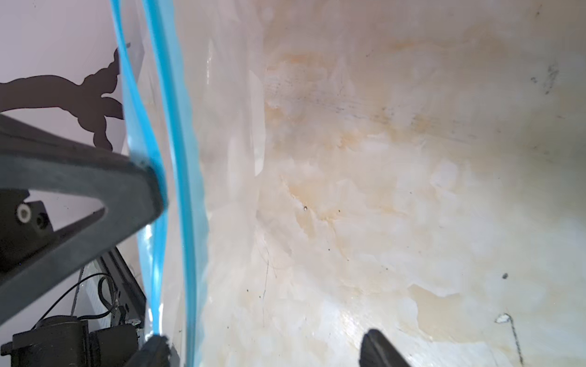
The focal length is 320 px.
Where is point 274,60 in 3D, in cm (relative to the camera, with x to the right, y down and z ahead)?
(-2.0, -11.6, 31.1)

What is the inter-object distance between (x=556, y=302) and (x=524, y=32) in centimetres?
13.3

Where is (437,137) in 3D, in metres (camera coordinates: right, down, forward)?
(0.091, -0.028, 0.209)

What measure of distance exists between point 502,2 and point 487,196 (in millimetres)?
106

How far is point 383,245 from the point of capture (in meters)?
0.227

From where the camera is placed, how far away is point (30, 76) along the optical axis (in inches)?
18.76

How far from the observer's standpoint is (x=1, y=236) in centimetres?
9.7

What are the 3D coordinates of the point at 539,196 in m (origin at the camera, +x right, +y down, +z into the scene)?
(0.126, 0.006, 0.177)

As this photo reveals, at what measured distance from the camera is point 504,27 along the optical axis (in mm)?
190

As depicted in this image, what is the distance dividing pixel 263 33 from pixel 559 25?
0.238 m

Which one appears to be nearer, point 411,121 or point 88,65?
point 411,121

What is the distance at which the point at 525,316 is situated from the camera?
177 millimetres

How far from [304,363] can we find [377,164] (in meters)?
0.160

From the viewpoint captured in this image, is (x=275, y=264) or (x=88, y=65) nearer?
(x=275, y=264)

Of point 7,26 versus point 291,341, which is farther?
point 7,26

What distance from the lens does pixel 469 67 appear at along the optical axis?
0.200 m

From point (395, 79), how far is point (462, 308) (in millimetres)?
143

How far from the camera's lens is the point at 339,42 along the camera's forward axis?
0.262 metres

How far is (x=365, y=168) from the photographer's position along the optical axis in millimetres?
240

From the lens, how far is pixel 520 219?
18.1cm

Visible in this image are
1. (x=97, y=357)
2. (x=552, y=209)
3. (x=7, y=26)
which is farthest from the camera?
(x=7, y=26)

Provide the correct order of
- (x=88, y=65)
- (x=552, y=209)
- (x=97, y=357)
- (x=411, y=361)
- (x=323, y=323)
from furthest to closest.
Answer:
(x=88, y=65), (x=97, y=357), (x=323, y=323), (x=411, y=361), (x=552, y=209)

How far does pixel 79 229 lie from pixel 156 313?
0.137 ft
